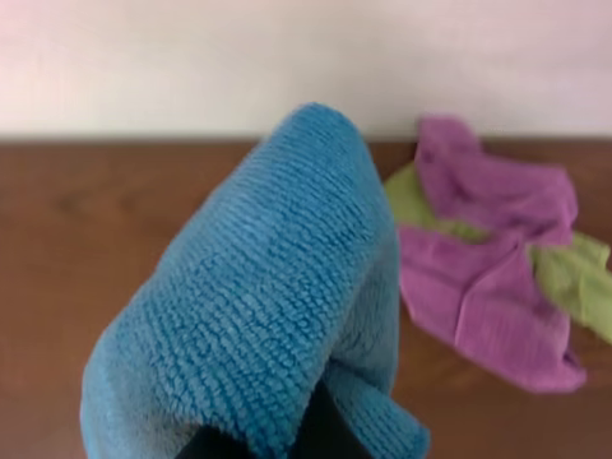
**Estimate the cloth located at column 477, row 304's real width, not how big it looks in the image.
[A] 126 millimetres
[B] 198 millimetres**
A

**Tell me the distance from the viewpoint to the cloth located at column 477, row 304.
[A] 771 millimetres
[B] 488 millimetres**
B

